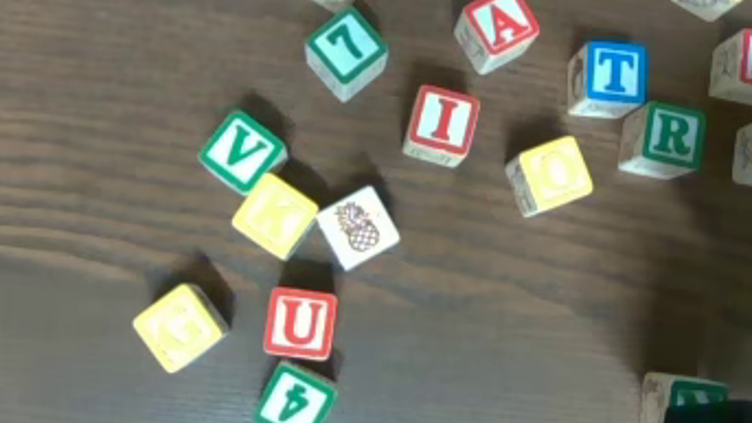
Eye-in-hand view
Question: How much distance lies between the yellow block near x=277, y=213 and the yellow-faced cube near x=178, y=325, point to point? I need it in inches.
Answer: 2.7 inches.

Question: How broad is the yellow block near x=277, y=213? I need it in inches.
Answer: 1.2 inches.

Question: How wide must the gripper open to fit around the yellow-faced cube near x=178, y=325? I need it in inches.
Answer: 1.3 inches.

Question: distance from camera to the yellow block near x=277, y=213? I need it in inches.
Answer: 13.1 inches.

